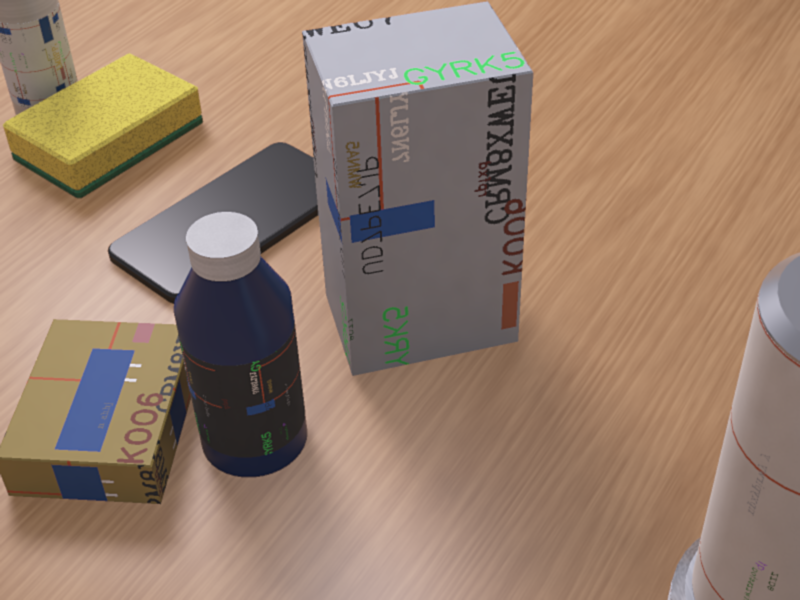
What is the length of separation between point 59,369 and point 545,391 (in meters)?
0.242

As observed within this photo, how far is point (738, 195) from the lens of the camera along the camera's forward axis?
2.403ft

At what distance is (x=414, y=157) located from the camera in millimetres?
547

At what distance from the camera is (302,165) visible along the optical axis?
752mm

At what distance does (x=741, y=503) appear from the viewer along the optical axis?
13.66 inches

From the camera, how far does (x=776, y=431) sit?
32.0 cm

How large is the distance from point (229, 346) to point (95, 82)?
1.092 ft

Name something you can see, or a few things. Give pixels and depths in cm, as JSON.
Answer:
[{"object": "sponge", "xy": [103, 124], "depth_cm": 75.4}, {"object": "phone", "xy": [243, 189], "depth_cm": 73.6}]

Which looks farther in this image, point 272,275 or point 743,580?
point 272,275

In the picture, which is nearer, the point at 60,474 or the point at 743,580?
the point at 743,580

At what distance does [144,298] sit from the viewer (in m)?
0.679

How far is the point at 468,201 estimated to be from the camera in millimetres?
572

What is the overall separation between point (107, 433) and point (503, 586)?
0.195 m

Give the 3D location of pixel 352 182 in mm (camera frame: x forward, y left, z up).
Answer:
(547, 21, 53)

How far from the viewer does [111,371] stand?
59.9 centimetres

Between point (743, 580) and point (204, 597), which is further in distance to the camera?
point (204, 597)

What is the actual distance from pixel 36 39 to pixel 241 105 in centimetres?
13.6

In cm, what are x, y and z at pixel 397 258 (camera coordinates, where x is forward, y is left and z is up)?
(58.5, 0.1, 2.0)
